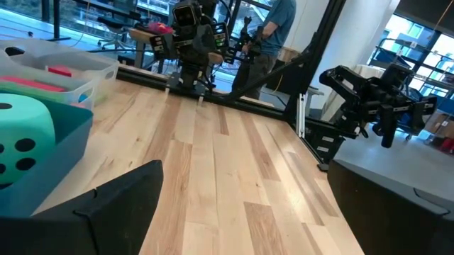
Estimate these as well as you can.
### how much to move the arm left or right and up or down so it lines up with the blue bin near column 23, row 197
In centimeters, please. Just the number. Use signs: + is right and up.
-20.0, -7.5

### How far ahead of your fingertips is the blue bin near column 23, row 197, counting only the way the gripper faces (centimeters)? Just the number.
7.9

